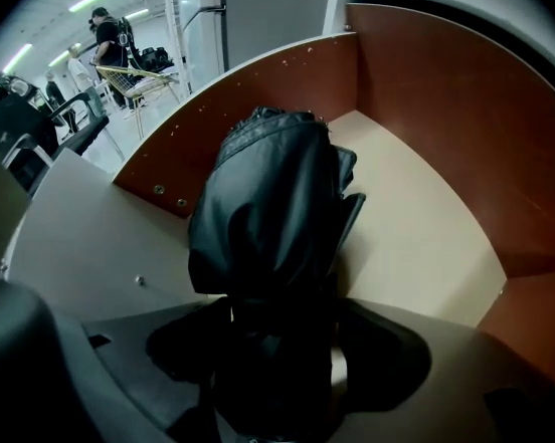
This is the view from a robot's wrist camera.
the black folded umbrella at pixel (x=262, y=212) z-depth = 0.070 m.
measured distance the surface at (x=158, y=276) to the black folded umbrella at pixel (x=262, y=212) = 0.108 m.
the surface at (x=212, y=257) ↔ the surface at (x=145, y=229) distance = 0.096 m.
larger camera distance the surface at (x=405, y=124) or the surface at (x=302, y=153) = The surface at (x=405, y=124).
the surface at (x=406, y=165) distance to camera = 0.116 m.
range to the surface at (x=212, y=257) = 0.074 m.
the surface at (x=280, y=264) vs the surface at (x=158, y=276) closest = The surface at (x=280, y=264).
